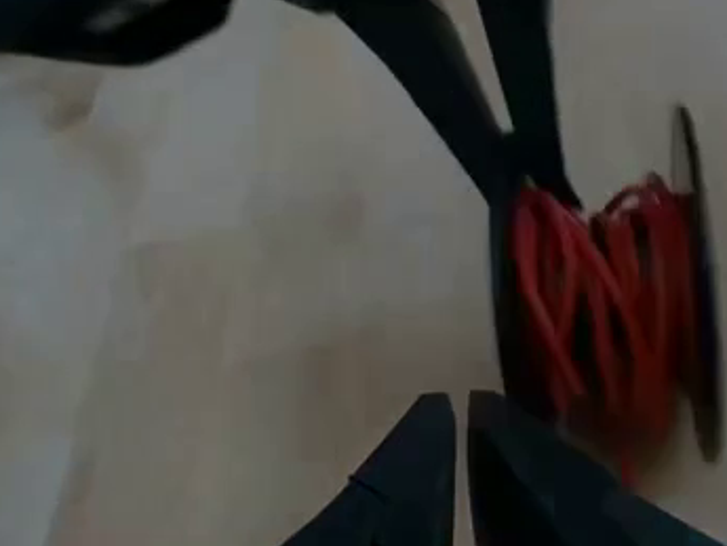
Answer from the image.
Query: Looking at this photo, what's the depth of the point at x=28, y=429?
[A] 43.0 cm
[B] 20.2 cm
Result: B
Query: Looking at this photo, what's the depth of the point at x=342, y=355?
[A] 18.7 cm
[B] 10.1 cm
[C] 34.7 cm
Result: A
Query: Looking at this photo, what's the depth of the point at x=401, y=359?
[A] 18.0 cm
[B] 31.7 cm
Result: A
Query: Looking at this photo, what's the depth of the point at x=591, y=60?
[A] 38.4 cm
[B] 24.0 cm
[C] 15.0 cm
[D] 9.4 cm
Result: B
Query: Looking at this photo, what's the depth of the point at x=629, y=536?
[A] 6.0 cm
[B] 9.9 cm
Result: A
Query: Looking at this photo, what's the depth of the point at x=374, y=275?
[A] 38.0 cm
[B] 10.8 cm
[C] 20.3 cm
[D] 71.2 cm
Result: C
